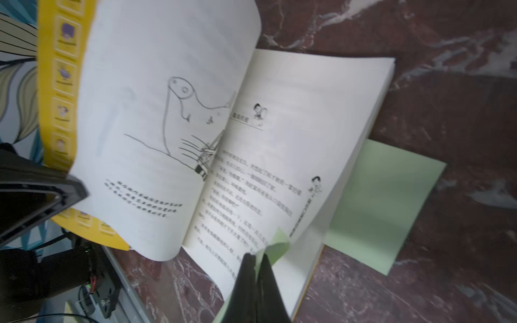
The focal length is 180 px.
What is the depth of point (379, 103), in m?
0.123
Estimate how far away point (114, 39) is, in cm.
10.7
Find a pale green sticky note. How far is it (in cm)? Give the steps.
Location: (394, 176)
Edge pixels: (352, 256), (406, 151)
Size in the image = √((406 - 352)² + (256 - 151)²) = 118 px
Actual size ≈ 7.6 cm
Distance = focal length · actual size / size in the image = 180 · 7.6 / 118 = 11.6 cm
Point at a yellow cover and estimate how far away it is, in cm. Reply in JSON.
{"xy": [65, 17], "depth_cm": 12.5}
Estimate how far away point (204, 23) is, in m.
0.109
